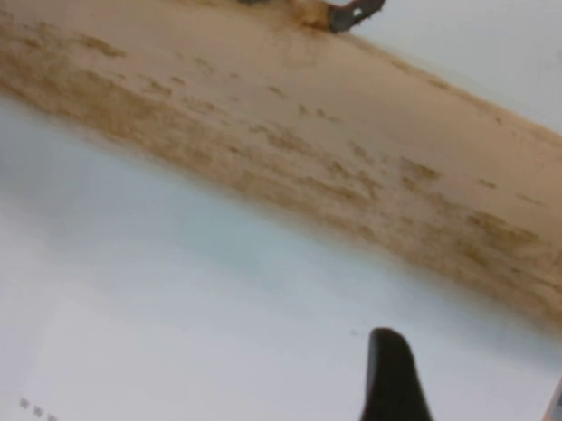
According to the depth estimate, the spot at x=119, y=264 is 171 mm from the camera.
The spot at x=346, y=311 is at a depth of 151 mm.
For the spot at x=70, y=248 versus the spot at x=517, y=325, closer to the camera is the spot at x=517, y=325.
